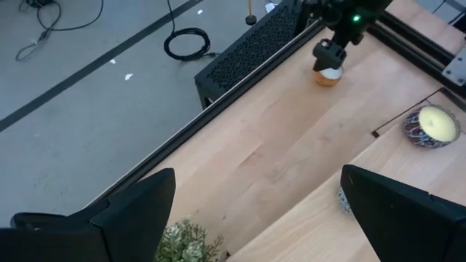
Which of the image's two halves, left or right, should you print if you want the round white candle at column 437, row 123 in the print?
right
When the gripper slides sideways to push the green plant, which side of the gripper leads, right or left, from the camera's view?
left
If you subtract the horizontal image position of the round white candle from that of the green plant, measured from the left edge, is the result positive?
no
